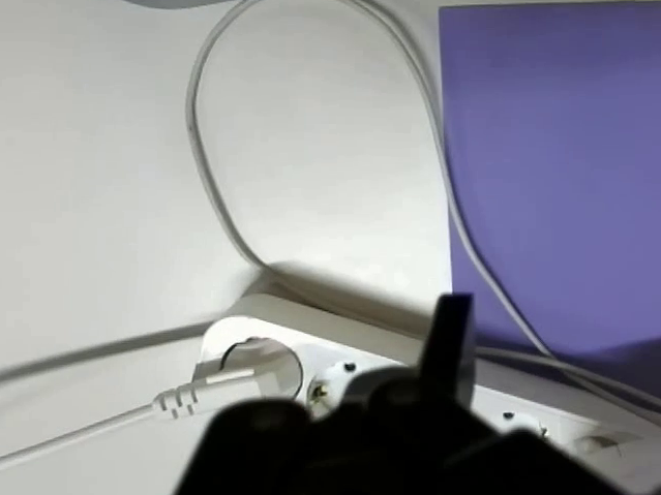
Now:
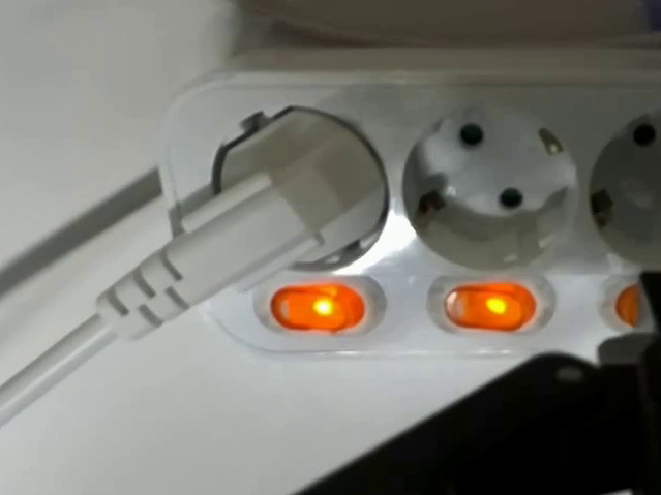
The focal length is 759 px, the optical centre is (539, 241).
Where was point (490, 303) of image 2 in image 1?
hidden
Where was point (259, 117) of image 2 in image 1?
[254, 338]
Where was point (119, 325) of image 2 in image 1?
[159, 413]
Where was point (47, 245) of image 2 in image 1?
[108, 346]
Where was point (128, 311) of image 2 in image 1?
[166, 409]
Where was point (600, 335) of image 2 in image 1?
hidden
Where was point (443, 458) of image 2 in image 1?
on the gripper
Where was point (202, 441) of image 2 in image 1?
[141, 477]
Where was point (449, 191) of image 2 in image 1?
[330, 389]
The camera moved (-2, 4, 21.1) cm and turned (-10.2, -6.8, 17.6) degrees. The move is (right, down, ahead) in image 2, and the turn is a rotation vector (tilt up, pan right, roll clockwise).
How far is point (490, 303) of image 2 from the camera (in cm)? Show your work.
In image 1: hidden, so can't triangulate
Depth ≈ 18.6 cm
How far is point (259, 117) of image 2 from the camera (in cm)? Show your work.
In image 1: (254, 338)
Lens distortion: small
With the camera's turn undone = (254, 338) rotated by (10.2, 6.8, -17.6) degrees = (375, 267)
Shift in y = 267 - 117 = 150 px
Pixels from centre = 267 - 241 = 26 px
Depth = (focal length · move down - pixels from centre · move ahead) / shift = (759 · 4 - 26 · 21.1) / 150 = (3036 - 548.6) / 150 = 2487.4 / 150 = 16.6 cm
